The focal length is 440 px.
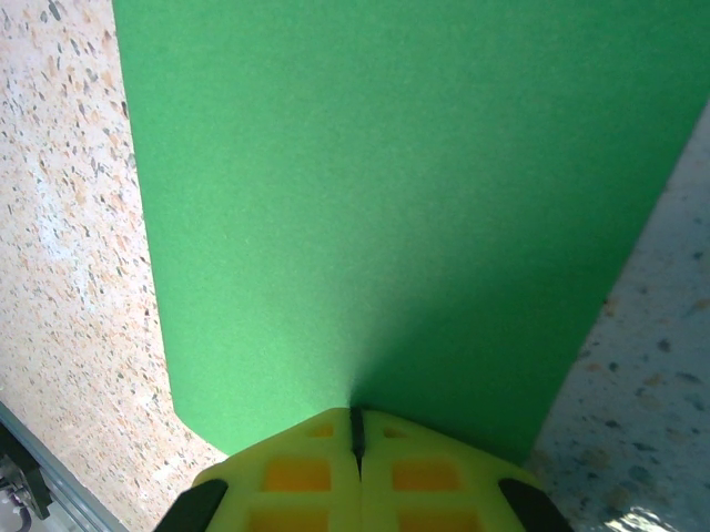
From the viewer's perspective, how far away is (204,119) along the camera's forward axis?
3.37 inches

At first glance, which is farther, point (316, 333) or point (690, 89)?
point (316, 333)

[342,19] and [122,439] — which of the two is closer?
[342,19]

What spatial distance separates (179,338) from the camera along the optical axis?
4.91 inches

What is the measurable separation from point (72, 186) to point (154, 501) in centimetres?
14.8

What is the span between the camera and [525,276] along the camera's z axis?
6.1cm

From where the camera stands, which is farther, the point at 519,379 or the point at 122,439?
the point at 122,439

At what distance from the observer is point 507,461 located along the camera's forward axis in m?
0.074

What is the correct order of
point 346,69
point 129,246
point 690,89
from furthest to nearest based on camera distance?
point 129,246
point 346,69
point 690,89

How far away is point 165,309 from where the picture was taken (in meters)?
0.123

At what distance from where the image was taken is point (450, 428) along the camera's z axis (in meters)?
0.079

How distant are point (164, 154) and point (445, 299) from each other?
2.79 inches

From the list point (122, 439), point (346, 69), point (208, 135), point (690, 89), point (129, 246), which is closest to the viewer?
point (690, 89)

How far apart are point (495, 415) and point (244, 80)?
7.2 centimetres

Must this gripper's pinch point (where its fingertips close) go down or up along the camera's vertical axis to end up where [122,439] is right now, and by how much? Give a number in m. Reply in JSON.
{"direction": "down", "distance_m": 0.040}

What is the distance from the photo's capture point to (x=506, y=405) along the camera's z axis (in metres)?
0.070

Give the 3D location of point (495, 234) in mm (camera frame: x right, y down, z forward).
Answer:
(19, -5, 61)

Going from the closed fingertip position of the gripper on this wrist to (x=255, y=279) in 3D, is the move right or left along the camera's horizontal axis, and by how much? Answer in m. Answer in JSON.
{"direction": "left", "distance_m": 0.023}

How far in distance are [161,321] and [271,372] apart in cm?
4.5

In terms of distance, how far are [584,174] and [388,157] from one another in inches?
1.07

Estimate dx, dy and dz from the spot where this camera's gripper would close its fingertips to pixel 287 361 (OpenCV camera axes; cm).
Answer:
(-1.7, -1.4, 0.6)

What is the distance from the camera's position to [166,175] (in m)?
0.100

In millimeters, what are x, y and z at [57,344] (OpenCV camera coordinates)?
(-135, 33, 194)

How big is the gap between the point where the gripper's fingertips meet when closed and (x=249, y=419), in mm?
41

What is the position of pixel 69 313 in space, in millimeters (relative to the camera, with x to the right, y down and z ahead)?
(-114, 17, 170)

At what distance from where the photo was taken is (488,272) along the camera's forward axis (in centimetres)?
6.4

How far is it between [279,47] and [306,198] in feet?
0.082
